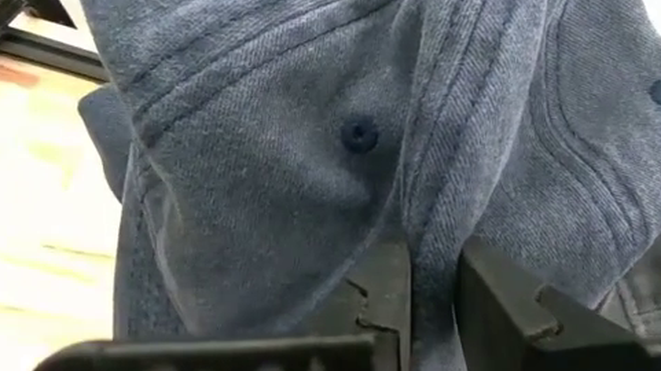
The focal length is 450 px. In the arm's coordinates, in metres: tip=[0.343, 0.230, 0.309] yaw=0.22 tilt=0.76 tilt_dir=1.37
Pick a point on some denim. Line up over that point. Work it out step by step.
Denim: pixel (401, 80)
Going straight down, the gripper lands at: (436, 247)
Offset right in the picture ≈ -0.013 m
Offset up in the picture ≈ 0.038 m
Picture right, in the arm's axes = (cos(yaw), sin(yaw)) = (cos(0.22), sin(0.22)) = (0.976, 0.218)
Picture up, in the arm's axes = (-sin(yaw), cos(yaw)) = (-0.218, 0.976)
Move = offset right × picture right + offset up × picture up = -0.013 × (0.976, 0.218) + 0.038 × (-0.218, 0.976) = (-0.021, 0.034) m
Target = tip + move = (0.343, 0.230) + (-0.021, 0.034) = (0.322, 0.264) m
Distance to move = √((-0.021)² + 0.034²) = 0.040 m
Lined up already (within 0.02 m)? 0.040 ≥ 0.02, so no
